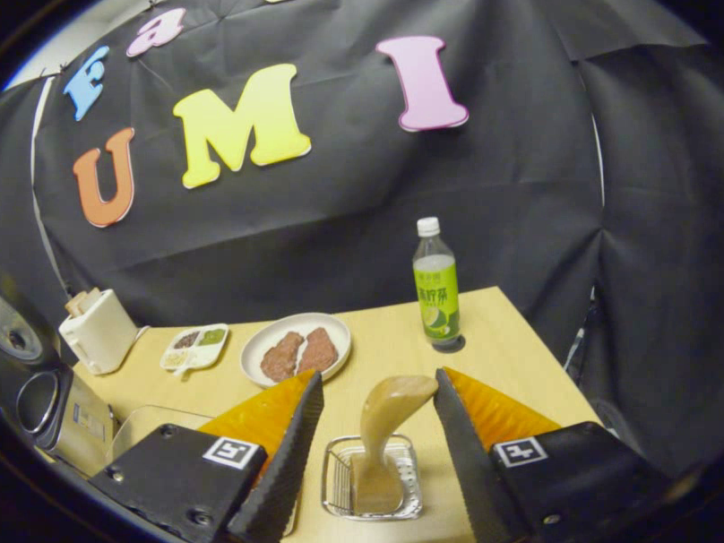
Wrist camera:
which one is more distant the point at <508, 409> or the point at <467, 191>
The point at <467, 191>, by depth.
Between the point at <423, 203> and the point at <501, 64>, what's the distance (millimetres)?
roughly 478 millimeters
For this image, determine the depth of the point at <423, 203>. In millimetres, please.
Roughly 627 millimeters from the viewpoint.
Would the point at <501, 64> be more than 400 millimeters from the camera in this shot?
Yep
How far does the camera sit from the point at <500, 366> (millimetres)?
Estimated at 355 millimeters.
